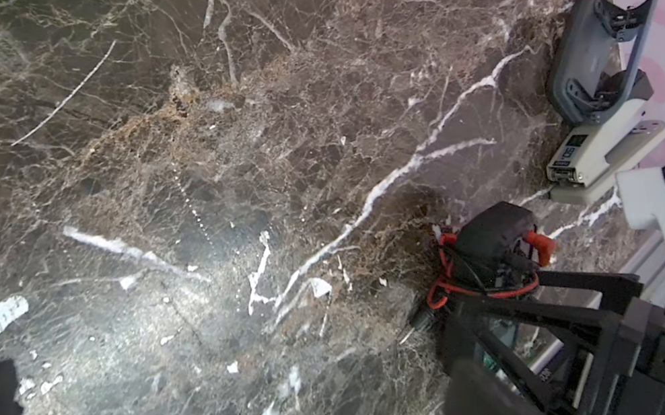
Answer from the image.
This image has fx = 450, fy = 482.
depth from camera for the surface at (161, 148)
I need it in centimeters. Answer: 22.0
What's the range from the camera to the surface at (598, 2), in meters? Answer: 0.442
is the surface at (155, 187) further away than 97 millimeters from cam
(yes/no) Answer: yes
